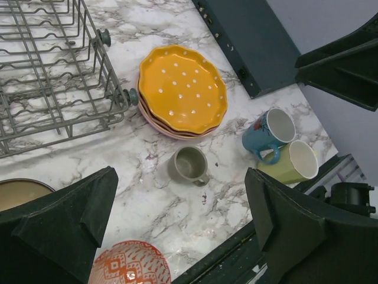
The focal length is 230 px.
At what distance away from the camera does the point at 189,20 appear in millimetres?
642

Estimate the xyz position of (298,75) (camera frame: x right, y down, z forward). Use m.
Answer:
(0.115, -0.074, 0.245)

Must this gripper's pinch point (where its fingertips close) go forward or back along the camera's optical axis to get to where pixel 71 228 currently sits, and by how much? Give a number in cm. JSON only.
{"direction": "back", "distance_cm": 5.6}

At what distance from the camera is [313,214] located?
7.4 centimetres

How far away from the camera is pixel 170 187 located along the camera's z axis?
441mm

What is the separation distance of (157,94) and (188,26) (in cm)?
29.8

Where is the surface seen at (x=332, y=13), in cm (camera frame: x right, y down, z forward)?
(41.5, -38.6, 67.2)

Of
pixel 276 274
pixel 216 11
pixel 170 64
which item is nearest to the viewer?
pixel 276 274

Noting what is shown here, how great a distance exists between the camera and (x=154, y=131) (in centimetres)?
47.0

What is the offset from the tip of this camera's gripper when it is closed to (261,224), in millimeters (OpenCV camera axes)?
(43, 22, -31)

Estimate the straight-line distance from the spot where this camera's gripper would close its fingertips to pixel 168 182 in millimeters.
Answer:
301

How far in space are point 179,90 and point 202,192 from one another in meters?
0.211

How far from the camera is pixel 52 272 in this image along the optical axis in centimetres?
8.1

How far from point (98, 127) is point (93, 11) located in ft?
0.928

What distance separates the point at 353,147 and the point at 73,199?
2.834ft

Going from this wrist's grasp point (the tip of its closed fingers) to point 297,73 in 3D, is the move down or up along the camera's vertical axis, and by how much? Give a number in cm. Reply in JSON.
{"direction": "up", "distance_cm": 9.5}

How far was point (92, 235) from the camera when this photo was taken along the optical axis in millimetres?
111

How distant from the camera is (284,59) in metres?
0.708

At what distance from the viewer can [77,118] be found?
400 millimetres

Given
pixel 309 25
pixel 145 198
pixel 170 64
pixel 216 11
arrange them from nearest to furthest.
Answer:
1. pixel 145 198
2. pixel 170 64
3. pixel 216 11
4. pixel 309 25

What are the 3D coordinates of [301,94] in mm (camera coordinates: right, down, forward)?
(366, -167, 763)

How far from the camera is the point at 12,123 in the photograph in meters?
0.356

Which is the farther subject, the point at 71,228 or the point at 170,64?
the point at 170,64

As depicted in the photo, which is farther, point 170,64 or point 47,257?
point 170,64

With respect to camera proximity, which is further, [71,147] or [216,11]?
[216,11]

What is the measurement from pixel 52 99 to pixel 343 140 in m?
0.827

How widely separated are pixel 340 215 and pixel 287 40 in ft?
2.719
